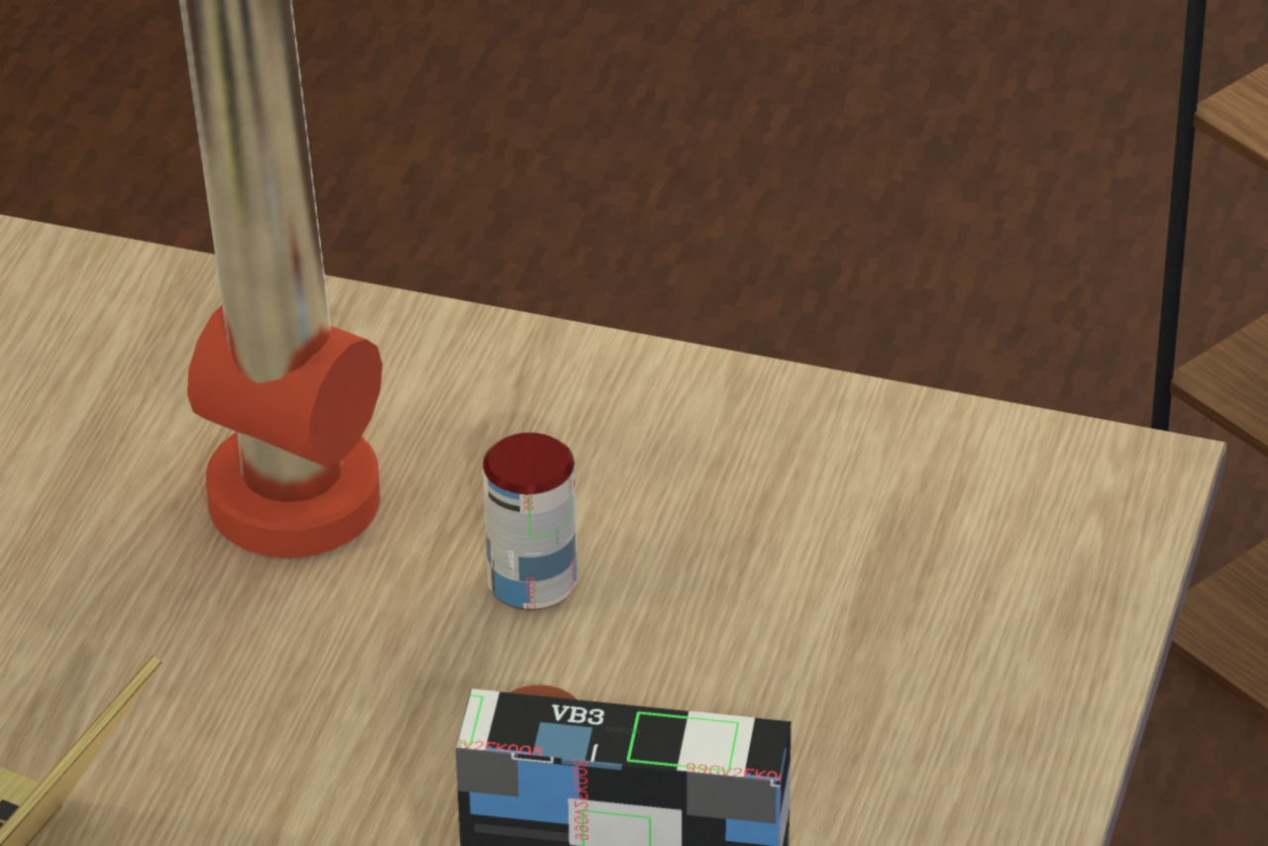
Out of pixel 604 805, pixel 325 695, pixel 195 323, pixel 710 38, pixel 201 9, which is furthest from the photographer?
pixel 710 38

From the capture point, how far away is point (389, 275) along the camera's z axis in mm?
4760

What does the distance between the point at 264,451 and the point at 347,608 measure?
0.131m

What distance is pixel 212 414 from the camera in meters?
3.391

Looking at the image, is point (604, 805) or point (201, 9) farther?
point (201, 9)

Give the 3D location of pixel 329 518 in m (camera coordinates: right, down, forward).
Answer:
(-0.225, 0.070, 3.416)

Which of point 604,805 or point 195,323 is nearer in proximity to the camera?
point 604,805

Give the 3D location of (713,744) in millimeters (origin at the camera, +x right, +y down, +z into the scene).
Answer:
(50, 201, 2892)

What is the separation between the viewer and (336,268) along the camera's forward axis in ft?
15.648

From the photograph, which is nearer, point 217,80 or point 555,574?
point 217,80

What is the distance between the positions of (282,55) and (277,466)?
14.87 inches

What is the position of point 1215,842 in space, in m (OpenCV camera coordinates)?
(0.520, 0.375, 4.145)

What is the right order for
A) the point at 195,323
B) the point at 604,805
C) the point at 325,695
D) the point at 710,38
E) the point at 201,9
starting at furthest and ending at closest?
1. the point at 710,38
2. the point at 195,323
3. the point at 325,695
4. the point at 201,9
5. the point at 604,805

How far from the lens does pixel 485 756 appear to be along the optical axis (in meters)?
2.893

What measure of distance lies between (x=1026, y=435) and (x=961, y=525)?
11.5 cm

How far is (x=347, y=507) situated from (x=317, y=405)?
0.114m

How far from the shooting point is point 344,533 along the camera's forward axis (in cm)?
343.1

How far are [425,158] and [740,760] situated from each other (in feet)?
6.903

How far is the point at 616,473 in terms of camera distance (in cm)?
350.1

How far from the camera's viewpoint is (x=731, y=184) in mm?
4870

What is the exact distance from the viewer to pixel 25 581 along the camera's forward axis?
341.7 centimetres

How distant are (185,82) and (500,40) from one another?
0.347 metres

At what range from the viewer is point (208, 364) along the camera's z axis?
337.0 centimetres
